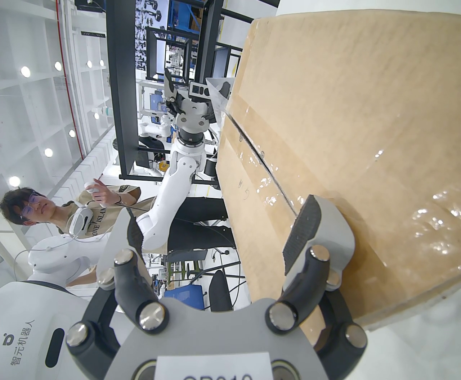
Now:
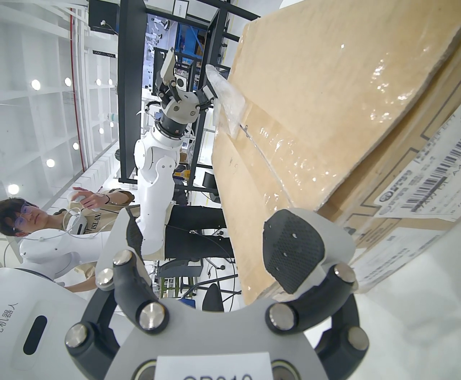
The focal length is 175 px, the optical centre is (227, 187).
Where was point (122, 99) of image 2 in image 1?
[115, 91]
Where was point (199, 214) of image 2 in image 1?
[202, 206]
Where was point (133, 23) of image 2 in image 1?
[121, 6]
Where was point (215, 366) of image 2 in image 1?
on the gripper
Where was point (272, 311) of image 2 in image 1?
on the gripper
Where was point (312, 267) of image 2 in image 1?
on the gripper
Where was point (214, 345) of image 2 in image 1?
on the gripper
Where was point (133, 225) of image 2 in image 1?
on the gripper
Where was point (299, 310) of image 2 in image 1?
on the gripper
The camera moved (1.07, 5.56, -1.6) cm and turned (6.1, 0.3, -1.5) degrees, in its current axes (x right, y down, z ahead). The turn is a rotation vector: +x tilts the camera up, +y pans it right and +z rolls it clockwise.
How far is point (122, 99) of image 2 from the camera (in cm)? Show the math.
In image 1: (115, 91)
Lens distortion: too large to triangulate
Depth by eye ≈ 65.9 cm
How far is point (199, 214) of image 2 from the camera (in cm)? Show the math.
In image 1: (202, 206)
Lens distortion: small
With the camera's turn undone = (202, 206) rotated by (-6.1, -0.3, 1.5) degrees = (200, 224)
Shift in y = 224 - 214 = 10 px
Pixels from centre = 224 - 187 = 37 px
Depth = (focal length × move down - pixels from centre × move ahead) / shift = (175 × 5.56 - 37 × (-1.6)) / 10 = (973 - (-59.2)) / 10 = 1032.2 / 10 = 103.2 cm
